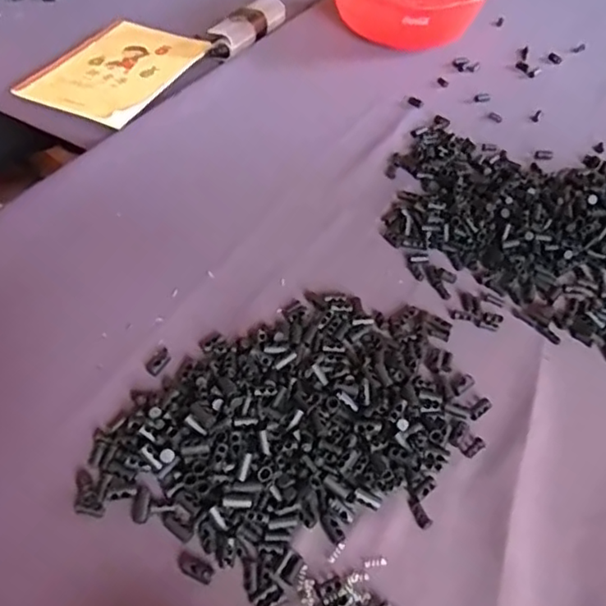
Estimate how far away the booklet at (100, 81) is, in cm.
73.5
